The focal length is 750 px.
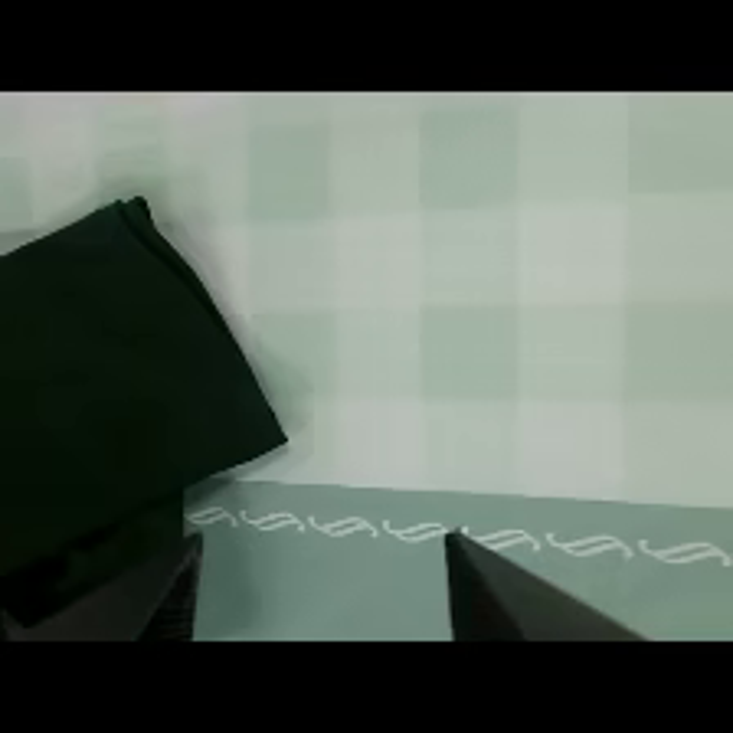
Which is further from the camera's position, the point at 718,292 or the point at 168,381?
the point at 168,381

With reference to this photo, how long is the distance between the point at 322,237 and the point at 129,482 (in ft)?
0.491

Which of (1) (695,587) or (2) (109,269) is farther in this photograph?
(2) (109,269)

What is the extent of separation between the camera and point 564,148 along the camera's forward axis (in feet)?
0.962

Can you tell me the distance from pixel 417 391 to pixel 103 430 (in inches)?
6.11

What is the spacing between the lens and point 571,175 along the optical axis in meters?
0.293

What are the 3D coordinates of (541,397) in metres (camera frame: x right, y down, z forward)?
(0.091, -0.005, 0.304)

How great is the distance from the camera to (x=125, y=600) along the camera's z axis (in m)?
0.148

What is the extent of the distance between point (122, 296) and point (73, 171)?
0.067 meters

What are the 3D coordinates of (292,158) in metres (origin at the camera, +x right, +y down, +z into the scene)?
(-0.011, -0.110, 0.329)

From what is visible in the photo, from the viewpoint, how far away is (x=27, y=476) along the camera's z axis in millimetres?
381

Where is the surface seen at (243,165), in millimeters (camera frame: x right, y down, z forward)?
(-33, -110, 337)

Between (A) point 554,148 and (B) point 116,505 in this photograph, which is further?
(B) point 116,505

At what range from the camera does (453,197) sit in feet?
1.014

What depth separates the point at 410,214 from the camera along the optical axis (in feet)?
1.033

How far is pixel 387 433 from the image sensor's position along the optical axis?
327 mm

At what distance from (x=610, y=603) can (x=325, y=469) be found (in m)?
0.130

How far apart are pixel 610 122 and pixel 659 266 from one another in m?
0.058

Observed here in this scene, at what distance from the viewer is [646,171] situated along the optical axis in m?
0.284

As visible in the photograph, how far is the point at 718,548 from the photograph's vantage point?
11.32 inches

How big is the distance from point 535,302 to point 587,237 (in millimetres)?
31
